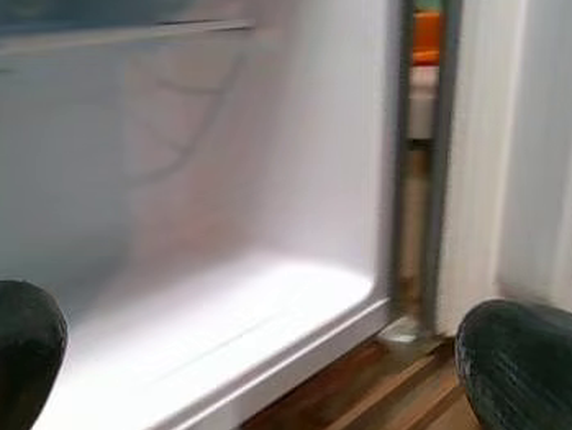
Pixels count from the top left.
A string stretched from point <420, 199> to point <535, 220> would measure 8 cm.
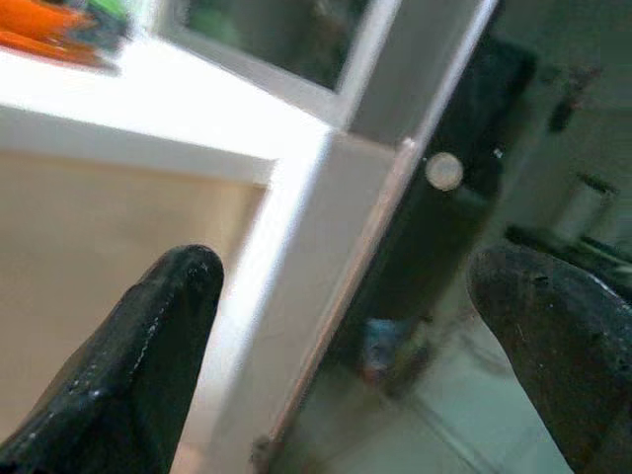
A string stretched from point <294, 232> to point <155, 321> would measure 41 cm.
